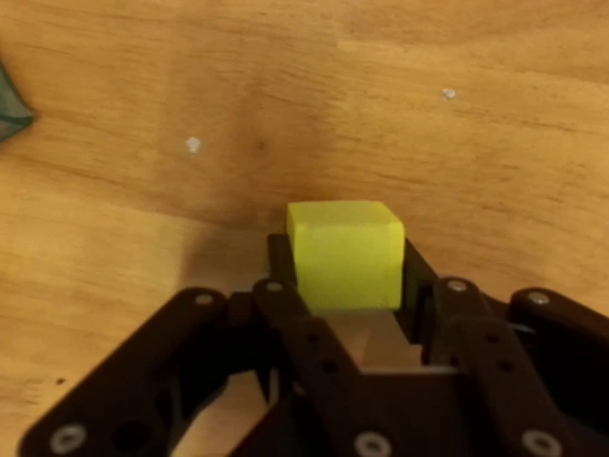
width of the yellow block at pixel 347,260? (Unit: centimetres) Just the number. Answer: 3.5
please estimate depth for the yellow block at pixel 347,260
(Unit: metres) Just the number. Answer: 0.146
